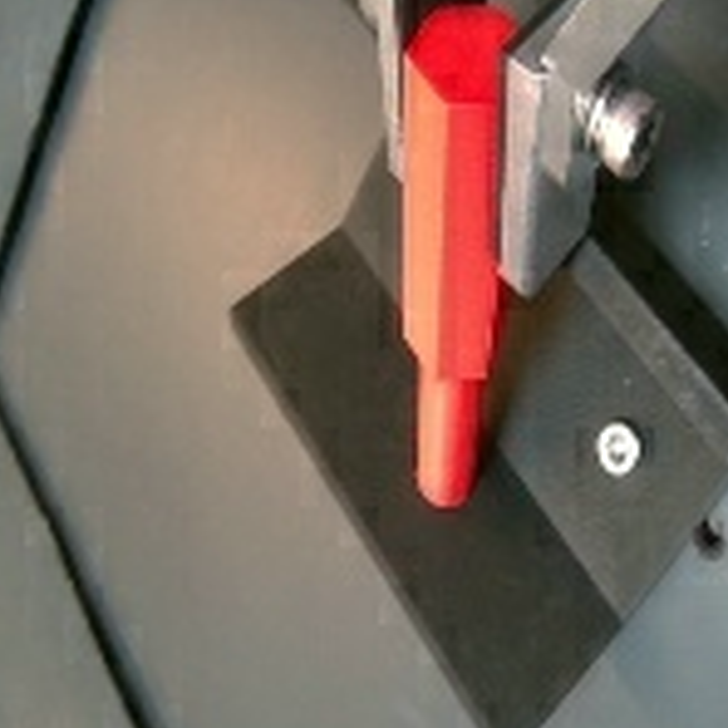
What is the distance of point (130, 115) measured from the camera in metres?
0.31

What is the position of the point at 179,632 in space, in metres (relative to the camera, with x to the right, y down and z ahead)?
(-0.070, 0.077, 0.303)

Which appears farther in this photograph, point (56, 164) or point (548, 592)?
point (56, 164)

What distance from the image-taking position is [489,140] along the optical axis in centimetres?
12.7

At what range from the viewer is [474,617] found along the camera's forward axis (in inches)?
7.43

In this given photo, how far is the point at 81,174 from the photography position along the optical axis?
0.33 metres

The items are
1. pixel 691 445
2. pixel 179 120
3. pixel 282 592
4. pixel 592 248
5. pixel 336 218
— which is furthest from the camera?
pixel 179 120

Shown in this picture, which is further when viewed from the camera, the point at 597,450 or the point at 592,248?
the point at 597,450

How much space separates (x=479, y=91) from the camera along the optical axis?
0.407ft

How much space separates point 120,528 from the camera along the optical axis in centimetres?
32.3

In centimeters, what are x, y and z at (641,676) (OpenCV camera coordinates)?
(7.2, 6.1, 19.3)

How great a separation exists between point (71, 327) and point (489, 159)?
255 millimetres

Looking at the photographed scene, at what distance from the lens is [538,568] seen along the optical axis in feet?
0.64

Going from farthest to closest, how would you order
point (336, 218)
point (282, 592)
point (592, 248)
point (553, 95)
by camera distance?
point (282, 592) > point (336, 218) > point (592, 248) > point (553, 95)

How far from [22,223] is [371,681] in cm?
22.6

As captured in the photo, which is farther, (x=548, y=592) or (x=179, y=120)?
(x=179, y=120)

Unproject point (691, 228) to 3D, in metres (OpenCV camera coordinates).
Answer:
(0.080, -0.025, 0.181)

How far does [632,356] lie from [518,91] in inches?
3.62

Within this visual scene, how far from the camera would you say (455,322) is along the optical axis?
0.504 ft

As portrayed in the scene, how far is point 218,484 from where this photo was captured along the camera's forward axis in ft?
0.94

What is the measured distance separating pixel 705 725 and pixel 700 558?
32 mm

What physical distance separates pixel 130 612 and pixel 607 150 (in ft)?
0.89
